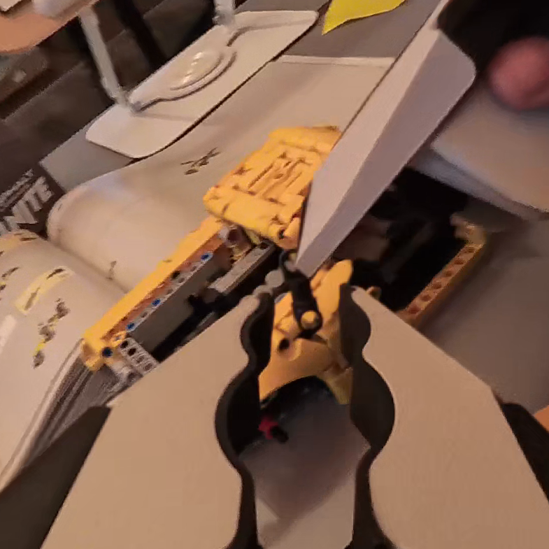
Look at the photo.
Along the camera's viewing axis, the spot at pixel (x=115, y=202) is 15.9 in out.
Between the spot at pixel (x=545, y=323) and the spot at pixel (x=151, y=315), the one that comes first in depth is the spot at pixel (x=545, y=323).
The spot at pixel (x=545, y=323) lies at a distance from the spot at pixel (x=151, y=315) of about 6.8 in.
The camera sees the spot at pixel (x=194, y=400) at a depth of 3.7 in.
Of the spot at pixel (x=333, y=478) and the spot at pixel (x=362, y=259), the shallower in depth is the spot at pixel (x=333, y=478).
Along the camera's viewing axis, the spot at pixel (x=376, y=526) is 2.7 in out.
